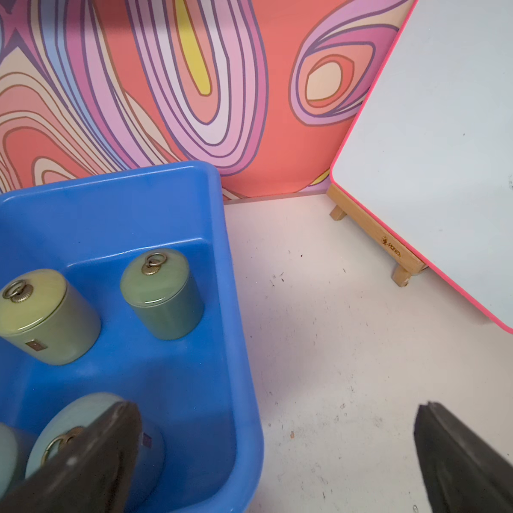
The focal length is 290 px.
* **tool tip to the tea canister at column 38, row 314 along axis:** 0.188 metres
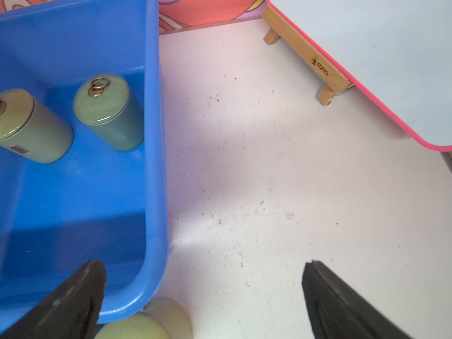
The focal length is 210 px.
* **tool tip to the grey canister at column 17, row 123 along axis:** 0.205 metres
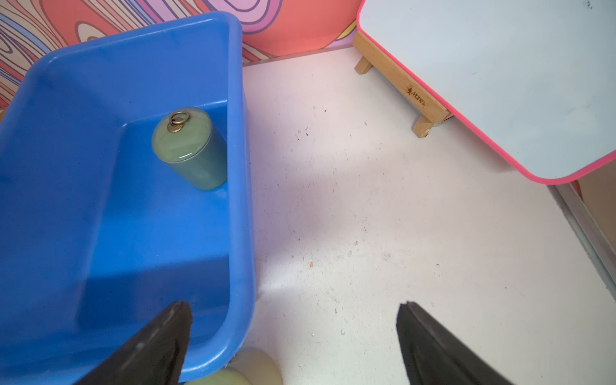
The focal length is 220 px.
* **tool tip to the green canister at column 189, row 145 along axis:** 0.199 metres
